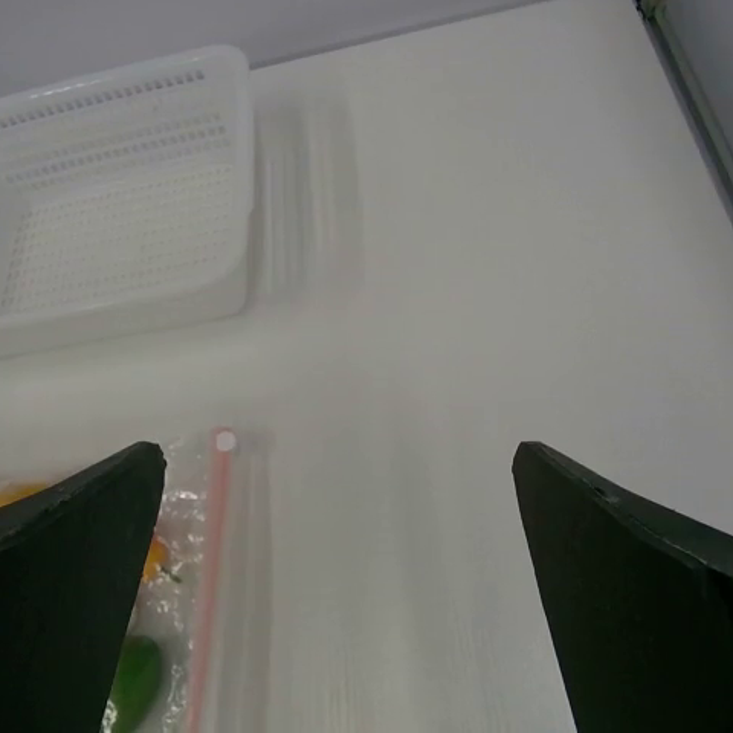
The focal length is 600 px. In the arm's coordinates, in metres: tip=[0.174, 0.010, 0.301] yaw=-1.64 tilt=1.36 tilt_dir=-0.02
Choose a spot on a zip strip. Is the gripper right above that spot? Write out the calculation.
Zip strip: at (211, 573)
Going straight down, the gripper lands at: (433, 598)
Offset right in the picture ≈ -0.162 m
Offset up in the picture ≈ 0.021 m
Picture right, in the arm's axes = (cos(yaw), sin(yaw)) = (cos(-1.64), sin(-1.64)) = (-0.069, -0.998)
Picture up, in the arm's axes = (-sin(yaw), cos(yaw)) = (0.998, -0.069)
Move = offset right · picture right + offset up · picture up = -0.162 · (-0.069, -0.998) + 0.021 · (0.998, -0.069) = (0.032, 0.160) m
New position = tip + move = (0.174, 0.010) + (0.032, 0.160) = (0.206, 0.170) m
Length of the move = √(0.032² + 0.160²) = 0.163 m
Lined up (within 0.02 m)? 0.163 ≥ 0.02, so no
